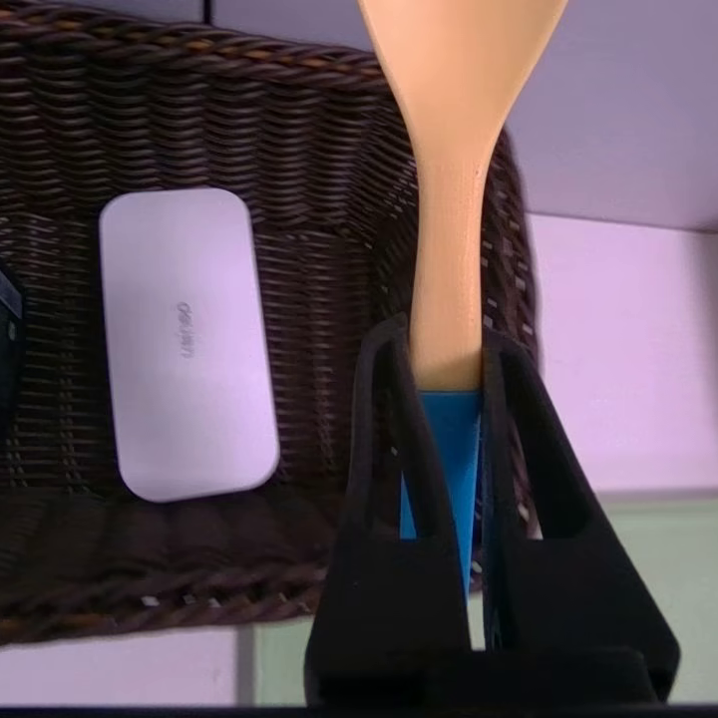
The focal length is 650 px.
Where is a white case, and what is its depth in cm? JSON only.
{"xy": [190, 387], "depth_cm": 26.2}
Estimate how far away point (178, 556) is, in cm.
20.5
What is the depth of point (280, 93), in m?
0.247
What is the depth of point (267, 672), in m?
0.276
